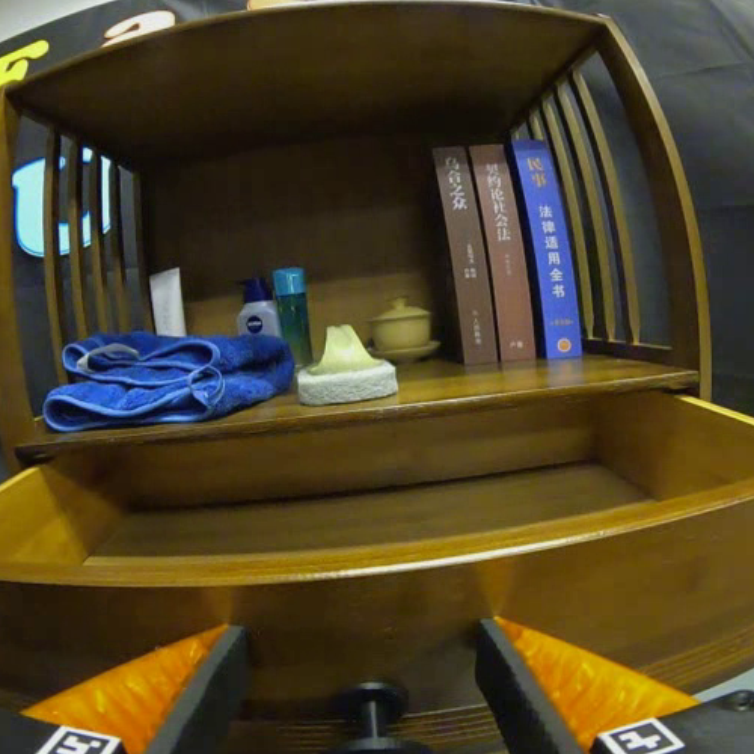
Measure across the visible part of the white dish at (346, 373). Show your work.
Real size ≈ 6.1 cm
Edge pixels: (303, 368), (384, 359)
Size in pixels = √((384 − 303)² + (368 − 359)²) = 81 px
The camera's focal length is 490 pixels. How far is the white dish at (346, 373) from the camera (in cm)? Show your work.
Distance from the camera = focal length × real size / size in pixels = 490 × 6.1 / 81 = 36.9 cm
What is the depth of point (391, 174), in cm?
59.0
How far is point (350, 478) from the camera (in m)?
0.47
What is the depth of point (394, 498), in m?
0.45
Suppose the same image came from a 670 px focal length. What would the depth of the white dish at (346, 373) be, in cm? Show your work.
Distance from the camera = focal length × real size / size in pixels = 670 × 6.1 / 81 = 50.5 cm
